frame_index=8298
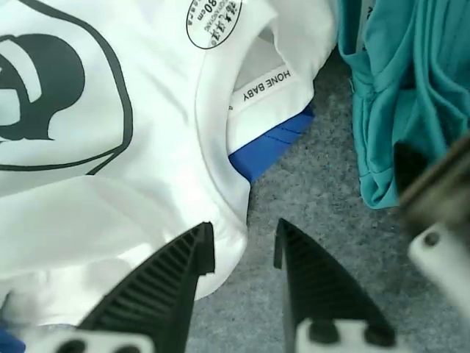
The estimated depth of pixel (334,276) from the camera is 4 inches.
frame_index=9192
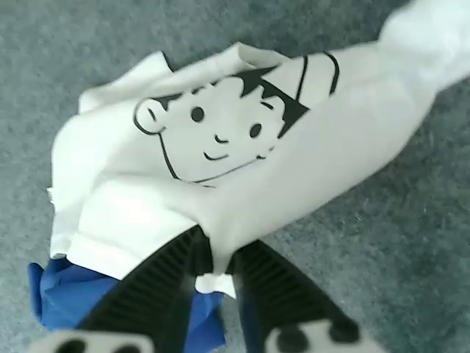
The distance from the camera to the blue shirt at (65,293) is 8 inches.
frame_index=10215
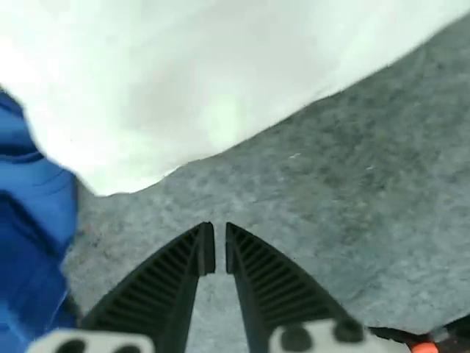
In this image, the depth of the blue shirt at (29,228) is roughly 6 inches.
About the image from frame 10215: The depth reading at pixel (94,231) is 7 inches.
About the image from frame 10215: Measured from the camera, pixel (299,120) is 6 inches away.
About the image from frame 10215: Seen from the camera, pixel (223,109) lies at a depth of 5 inches.
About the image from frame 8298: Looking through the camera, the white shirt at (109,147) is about 6 inches away.
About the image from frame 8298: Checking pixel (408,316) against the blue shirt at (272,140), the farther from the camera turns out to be pixel (408,316).
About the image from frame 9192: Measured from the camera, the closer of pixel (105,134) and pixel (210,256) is pixel (210,256).
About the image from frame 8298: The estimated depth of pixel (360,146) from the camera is 7 inches.
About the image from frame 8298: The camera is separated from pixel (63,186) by 5 inches.
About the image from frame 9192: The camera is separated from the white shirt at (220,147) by 9 inches.
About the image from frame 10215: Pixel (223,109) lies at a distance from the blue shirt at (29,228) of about 4 inches.
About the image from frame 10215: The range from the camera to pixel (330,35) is 5 inches.
